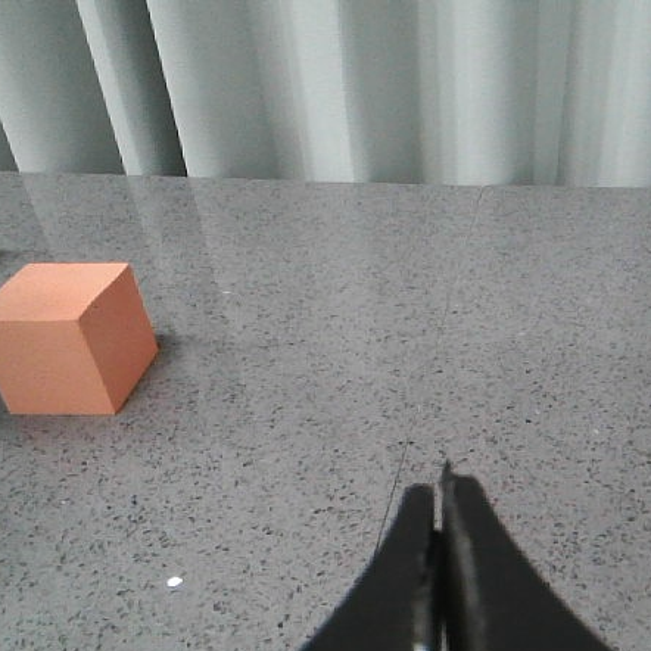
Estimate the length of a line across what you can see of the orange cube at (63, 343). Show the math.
Actual size ≈ 8.3 cm
Edges: (63, 264), (63, 413)
Apparent size = 413 - 264 = 149 px
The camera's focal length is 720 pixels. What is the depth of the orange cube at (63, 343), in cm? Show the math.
Depth = focal length · actual size / apparent size = 720 · 8.3 / 149 = 40.1 cm
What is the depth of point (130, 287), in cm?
41.1
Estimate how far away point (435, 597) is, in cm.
8.4
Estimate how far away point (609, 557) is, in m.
0.303
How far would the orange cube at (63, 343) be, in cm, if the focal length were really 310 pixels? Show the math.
Depth = focal length · actual size / apparent size = 310 · 8.3 / 149 = 17.3 cm
